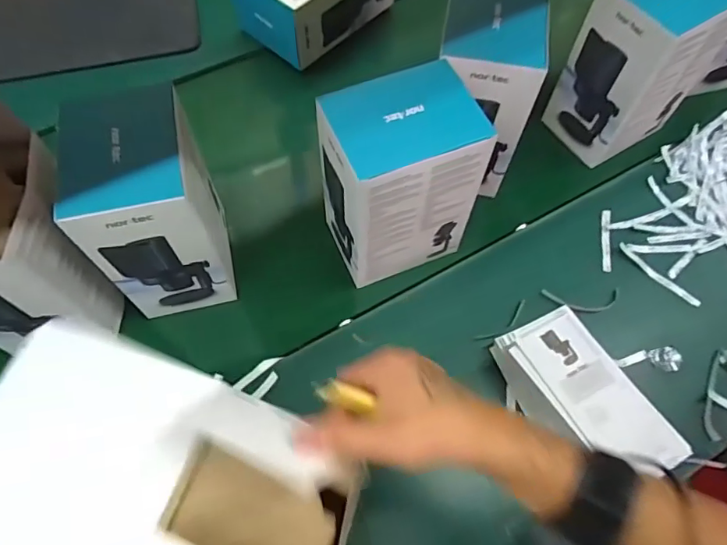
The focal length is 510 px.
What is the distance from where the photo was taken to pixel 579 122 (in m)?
0.734

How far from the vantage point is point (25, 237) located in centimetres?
45.7

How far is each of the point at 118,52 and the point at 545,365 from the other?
122.4 cm

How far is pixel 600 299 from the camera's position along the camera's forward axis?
0.678 metres

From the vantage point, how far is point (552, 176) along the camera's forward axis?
0.853m

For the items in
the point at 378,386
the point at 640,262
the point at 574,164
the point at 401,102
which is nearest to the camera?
the point at 378,386

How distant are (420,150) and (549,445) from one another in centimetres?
29.5

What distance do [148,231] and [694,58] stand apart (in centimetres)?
66.9

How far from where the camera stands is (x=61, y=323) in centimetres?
36.9

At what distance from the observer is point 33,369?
13.93 inches

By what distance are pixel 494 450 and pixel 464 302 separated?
0.392 metres

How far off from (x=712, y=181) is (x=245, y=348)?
0.743m

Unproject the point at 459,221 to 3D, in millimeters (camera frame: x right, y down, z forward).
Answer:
(117, -62, 628)

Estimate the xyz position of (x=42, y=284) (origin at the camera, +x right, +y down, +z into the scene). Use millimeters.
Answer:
(-306, 12, 490)

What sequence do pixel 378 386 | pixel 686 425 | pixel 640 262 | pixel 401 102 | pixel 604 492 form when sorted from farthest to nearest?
1. pixel 640 262
2. pixel 686 425
3. pixel 401 102
4. pixel 378 386
5. pixel 604 492

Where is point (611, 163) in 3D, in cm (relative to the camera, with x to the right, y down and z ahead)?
(38.1, -16.8, 79.0)

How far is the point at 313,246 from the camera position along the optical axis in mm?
840

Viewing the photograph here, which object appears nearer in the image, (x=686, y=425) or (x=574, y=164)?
(x=686, y=425)

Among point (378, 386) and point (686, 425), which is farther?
point (686, 425)

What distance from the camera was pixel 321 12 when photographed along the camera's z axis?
77.6 centimetres

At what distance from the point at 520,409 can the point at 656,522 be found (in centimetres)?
31.1

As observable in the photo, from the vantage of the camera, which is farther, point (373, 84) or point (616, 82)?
point (616, 82)

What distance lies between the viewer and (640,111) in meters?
0.672
